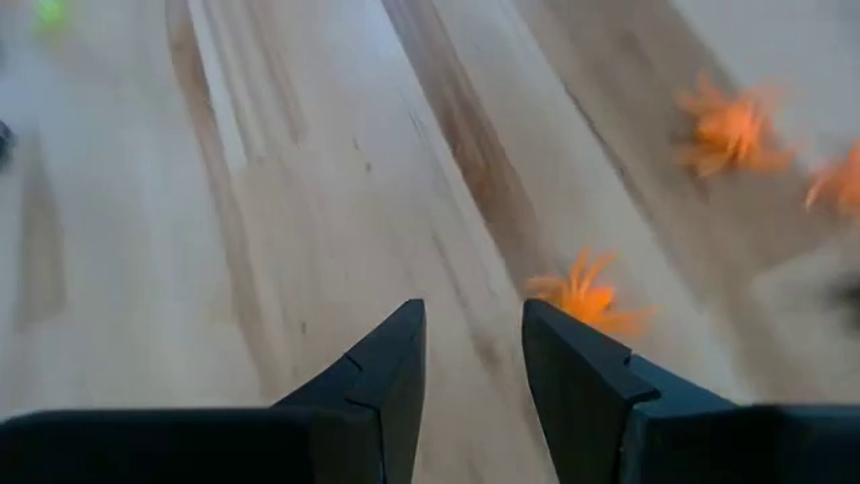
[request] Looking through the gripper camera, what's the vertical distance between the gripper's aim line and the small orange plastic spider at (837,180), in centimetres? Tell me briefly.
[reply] 3.0 centimeters up in the wrist view.
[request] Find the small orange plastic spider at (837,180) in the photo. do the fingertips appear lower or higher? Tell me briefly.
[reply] The fingertips are lower in the photo.
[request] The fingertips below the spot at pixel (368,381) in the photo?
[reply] No.
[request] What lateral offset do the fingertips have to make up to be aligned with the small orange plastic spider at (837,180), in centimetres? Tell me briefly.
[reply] About 10.0 centimeters to the right, I think.
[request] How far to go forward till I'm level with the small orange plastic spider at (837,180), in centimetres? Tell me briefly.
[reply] I'd say 2.3 centimeters.
